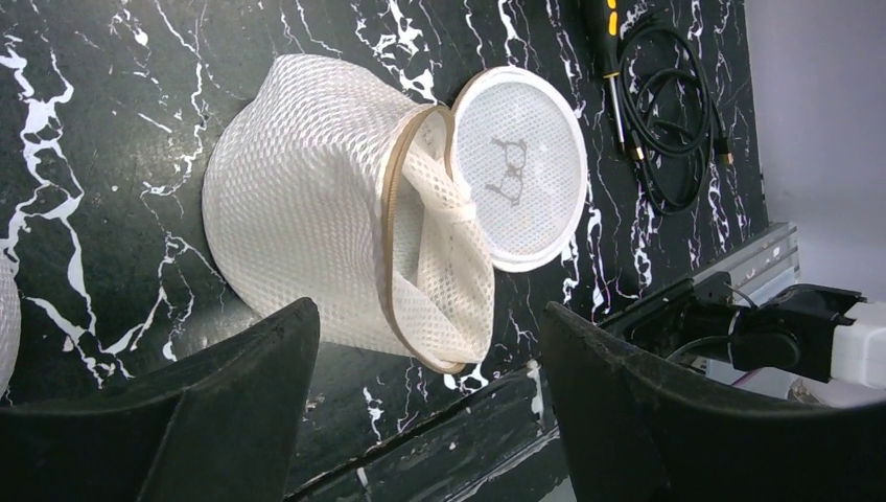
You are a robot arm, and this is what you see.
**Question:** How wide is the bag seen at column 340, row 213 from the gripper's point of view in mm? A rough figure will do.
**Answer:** roughly 160 mm

